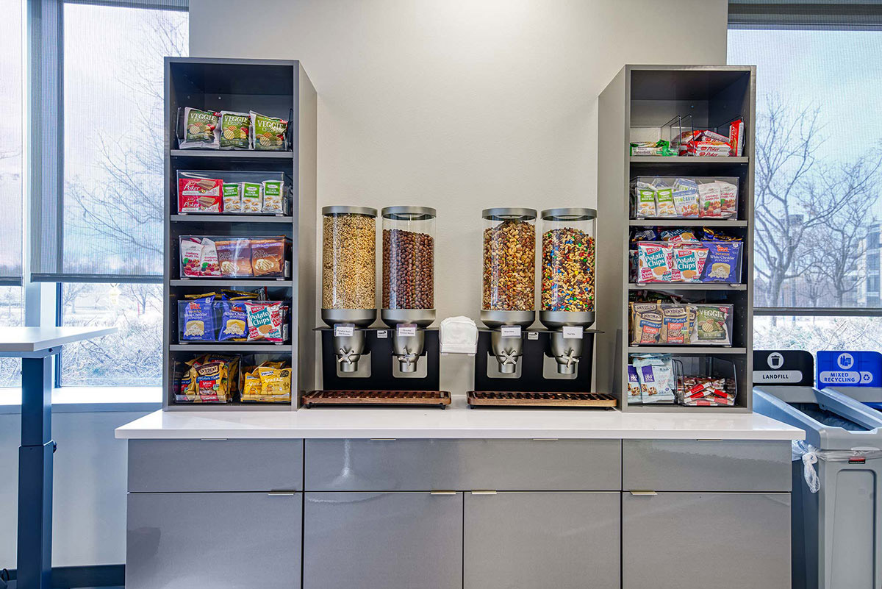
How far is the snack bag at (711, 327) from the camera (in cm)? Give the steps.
Endpoints: (691, 325), (732, 325)
True span ≈ 15.7 cm
Span in the image = 732 − 691 = 41 px
Focal length ≈ 540 px
Depth = focal length × true span ÷ span in the image = 540 × 15.7 ÷ 41 = 206.8 cm
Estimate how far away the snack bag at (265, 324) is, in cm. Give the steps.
Endpoints: (265, 300), (265, 341)
True span ≈ 15.2 cm
Span in the image = 341 − 300 = 41 px
Depth = focal length × true span ÷ span in the image = 540 × 15.2 ÷ 41 = 200.2 cm
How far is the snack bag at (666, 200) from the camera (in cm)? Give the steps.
Endpoints: (663, 187), (667, 217)
True span ≈ 11.5 cm
Span in the image = √((667 − 663)² + (217 − 187)²) = 30 px
Depth = focal length × true span ÷ span in the image = 540 × 11.5 ÷ 30 = 207.0 cm
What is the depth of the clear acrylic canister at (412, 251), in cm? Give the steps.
Endpoints: (409, 206), (409, 309)
True span ≈ 39.5 cm
Span in the image = 309 − 206 = 103 px
Depth = focal length × true span ÷ span in the image = 540 × 39.5 ÷ 103 = 207.1 cm
